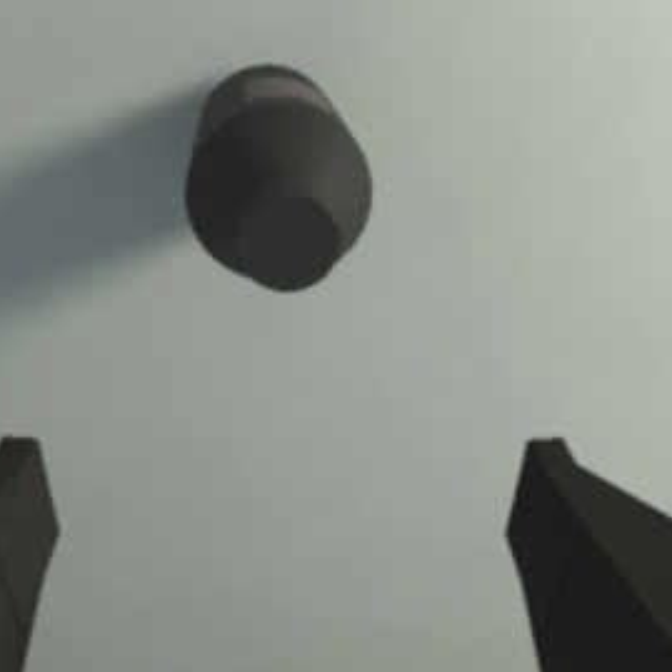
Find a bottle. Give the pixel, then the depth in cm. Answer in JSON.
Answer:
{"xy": [276, 166], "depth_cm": 21.4}

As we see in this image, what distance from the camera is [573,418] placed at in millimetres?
440

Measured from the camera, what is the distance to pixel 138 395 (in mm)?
392

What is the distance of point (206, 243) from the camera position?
0.243 meters

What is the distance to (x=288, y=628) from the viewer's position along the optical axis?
504 millimetres

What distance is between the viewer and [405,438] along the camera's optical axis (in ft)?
1.408

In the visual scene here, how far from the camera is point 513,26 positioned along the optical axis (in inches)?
12.59

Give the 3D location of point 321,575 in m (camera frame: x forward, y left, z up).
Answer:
(0.479, 0.008, -0.165)

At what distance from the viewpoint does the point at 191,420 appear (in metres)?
0.404

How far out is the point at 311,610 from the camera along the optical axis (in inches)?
19.57

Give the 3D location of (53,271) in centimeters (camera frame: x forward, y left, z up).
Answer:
(35.0, 14.4, 3.2)
